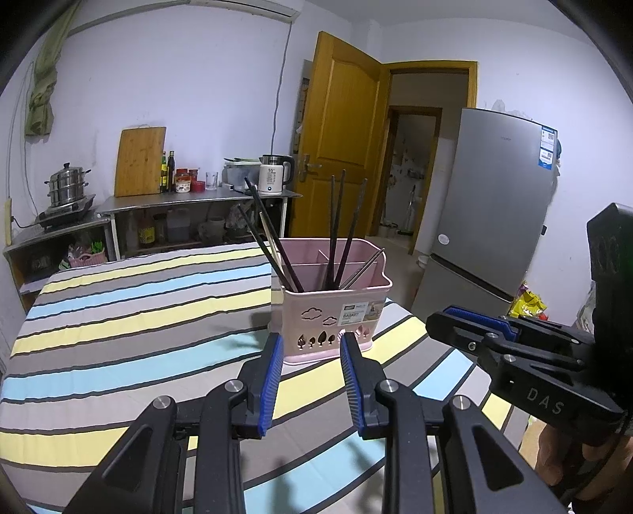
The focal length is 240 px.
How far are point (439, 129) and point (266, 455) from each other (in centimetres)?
323.1

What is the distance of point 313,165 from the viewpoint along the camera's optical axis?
1.501m

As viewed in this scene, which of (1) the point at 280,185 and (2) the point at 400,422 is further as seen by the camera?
(1) the point at 280,185

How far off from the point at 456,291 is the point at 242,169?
139.7cm

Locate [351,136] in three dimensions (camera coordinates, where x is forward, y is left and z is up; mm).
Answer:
(1581, -280, 1041)

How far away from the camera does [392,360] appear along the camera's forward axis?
1.083ft

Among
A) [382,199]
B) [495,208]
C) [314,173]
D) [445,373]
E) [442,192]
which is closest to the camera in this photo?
[445,373]

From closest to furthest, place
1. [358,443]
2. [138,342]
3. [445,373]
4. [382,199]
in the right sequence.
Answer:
[358,443] < [138,342] < [445,373] < [382,199]

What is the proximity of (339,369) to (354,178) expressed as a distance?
5.789 ft

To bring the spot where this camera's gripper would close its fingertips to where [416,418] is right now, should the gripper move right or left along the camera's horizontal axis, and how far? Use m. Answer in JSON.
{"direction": "right", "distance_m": 0.032}

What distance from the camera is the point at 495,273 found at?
0.848 m

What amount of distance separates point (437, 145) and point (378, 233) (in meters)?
1.581

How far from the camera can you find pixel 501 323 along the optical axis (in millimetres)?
125

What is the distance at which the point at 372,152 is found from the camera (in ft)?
5.855

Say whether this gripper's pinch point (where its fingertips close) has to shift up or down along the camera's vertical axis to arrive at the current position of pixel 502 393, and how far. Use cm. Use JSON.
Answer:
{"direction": "down", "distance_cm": 1.9}

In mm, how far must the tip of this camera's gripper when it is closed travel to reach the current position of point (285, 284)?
137

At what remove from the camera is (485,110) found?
0.681 metres

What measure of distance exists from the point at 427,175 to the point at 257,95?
2199 mm

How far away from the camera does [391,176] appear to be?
3365 mm

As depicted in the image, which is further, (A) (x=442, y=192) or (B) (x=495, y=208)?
(A) (x=442, y=192)

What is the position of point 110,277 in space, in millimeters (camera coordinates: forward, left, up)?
(401, 451, -2)

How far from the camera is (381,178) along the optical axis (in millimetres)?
3182

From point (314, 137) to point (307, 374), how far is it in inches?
60.30

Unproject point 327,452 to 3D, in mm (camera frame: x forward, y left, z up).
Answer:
(197, -14, -177)

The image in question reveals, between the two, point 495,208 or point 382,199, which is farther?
point 382,199

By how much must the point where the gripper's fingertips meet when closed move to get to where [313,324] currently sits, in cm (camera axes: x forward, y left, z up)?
(15.9, 0.0, -2.3)

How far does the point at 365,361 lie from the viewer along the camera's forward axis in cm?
9.5
